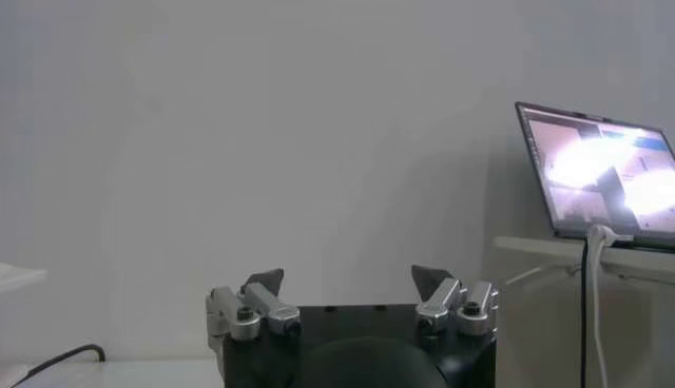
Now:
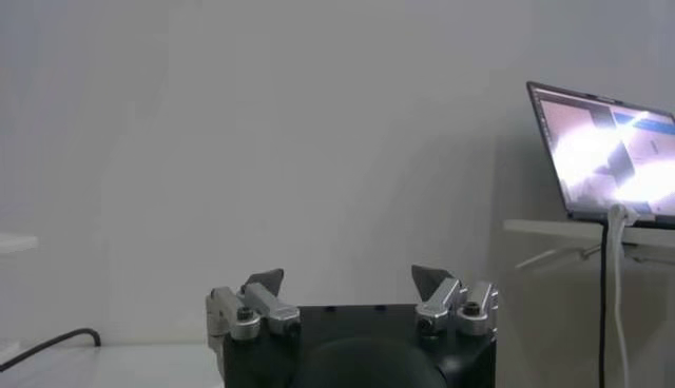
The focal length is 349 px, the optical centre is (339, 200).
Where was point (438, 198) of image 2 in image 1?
[431, 216]
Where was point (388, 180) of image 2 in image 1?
[382, 199]
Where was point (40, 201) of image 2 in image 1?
[50, 223]
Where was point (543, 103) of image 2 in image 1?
[531, 123]
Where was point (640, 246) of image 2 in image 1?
[620, 266]
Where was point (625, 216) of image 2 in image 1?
[604, 237]
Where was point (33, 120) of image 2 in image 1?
[45, 147]
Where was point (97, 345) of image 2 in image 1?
[102, 360]
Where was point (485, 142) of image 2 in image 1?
[477, 161]
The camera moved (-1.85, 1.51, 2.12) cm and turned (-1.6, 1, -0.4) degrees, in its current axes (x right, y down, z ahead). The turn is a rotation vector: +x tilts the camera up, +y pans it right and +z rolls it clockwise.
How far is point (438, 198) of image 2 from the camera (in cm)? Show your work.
In image 1: (431, 216)
Lens distortion: small
Corrected for the turn = (431, 216) rotated by (1.6, -1, 0.4) degrees = (424, 207)
Shift in x = 424 − 438 = -14 px
Pixels from centre = 424 − 339 = 85 px
Depth = (focal length × move right − pixels from centre × move ahead) / shift = (349 × (-1.85) − 85 × 2.12) / (-14) = (-645.65 − 180.2) / (-14) = -825.85 / (-14) = 59.0 cm
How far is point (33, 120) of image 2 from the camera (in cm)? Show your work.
In image 1: (45, 147)
Lens distortion: small
Corrected for the turn = (45, 147) rotated by (1.6, -1, 0.4) degrees = (33, 134)
Shift in y = 134 − 120 = 14 px
Pixels from centre = 134 − 200 = -66 px
Depth = (focal length × move down − pixels from centre × move ahead) / shift = (349 × 1.51 − (-66) × 2.12) / 14 = (526.99 − (-139.92)) / 14 = 666.91 / 14 = 47.6 cm
